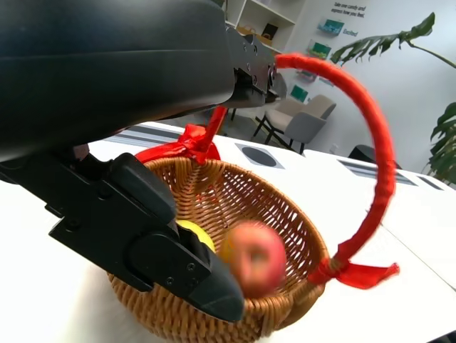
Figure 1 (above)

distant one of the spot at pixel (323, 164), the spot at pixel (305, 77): the spot at pixel (305, 77)
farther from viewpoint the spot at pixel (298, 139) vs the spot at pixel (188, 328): the spot at pixel (298, 139)
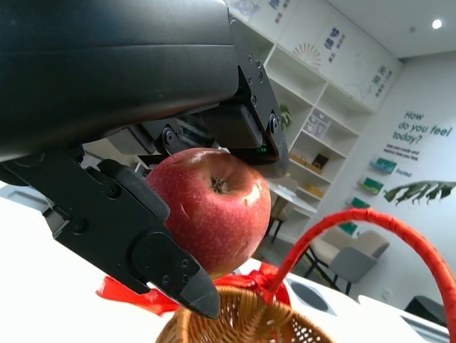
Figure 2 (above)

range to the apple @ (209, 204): 11.9 centimeters
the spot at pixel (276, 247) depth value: 334.1 centimeters
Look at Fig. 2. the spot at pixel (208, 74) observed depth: 8.8 centimeters
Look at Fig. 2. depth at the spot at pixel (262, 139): 14.0 centimeters
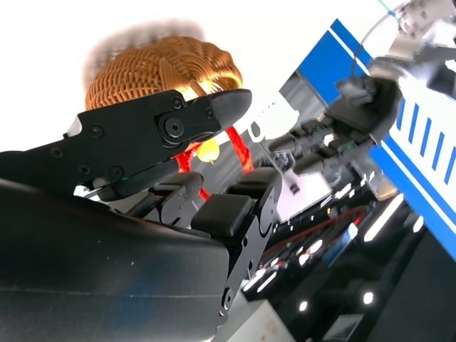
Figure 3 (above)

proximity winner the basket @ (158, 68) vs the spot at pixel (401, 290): the basket @ (158, 68)
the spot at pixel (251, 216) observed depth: 12.6 centimeters
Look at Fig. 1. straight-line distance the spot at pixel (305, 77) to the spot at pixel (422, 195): 293.5 centimeters
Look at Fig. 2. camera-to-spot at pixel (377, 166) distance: 347.4 centimeters
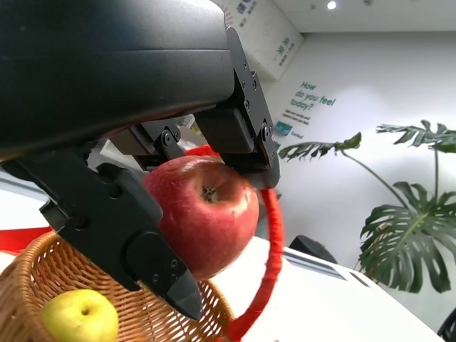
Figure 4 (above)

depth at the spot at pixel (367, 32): 326.9 centimeters
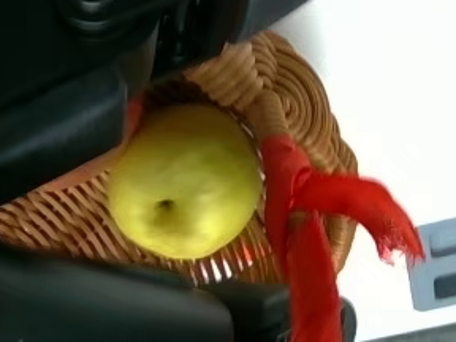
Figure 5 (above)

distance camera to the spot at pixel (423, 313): 40.5 centimeters
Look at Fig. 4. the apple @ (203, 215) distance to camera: 12.2 centimeters
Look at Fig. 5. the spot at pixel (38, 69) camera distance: 7.0 centimeters
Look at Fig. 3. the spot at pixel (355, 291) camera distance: 342.3 centimeters
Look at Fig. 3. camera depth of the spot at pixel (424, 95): 95.7 centimeters
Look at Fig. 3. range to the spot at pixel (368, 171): 146.2 centimeters
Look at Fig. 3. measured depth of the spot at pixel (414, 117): 100.5 centimeters
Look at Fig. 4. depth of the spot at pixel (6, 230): 32.1 centimeters
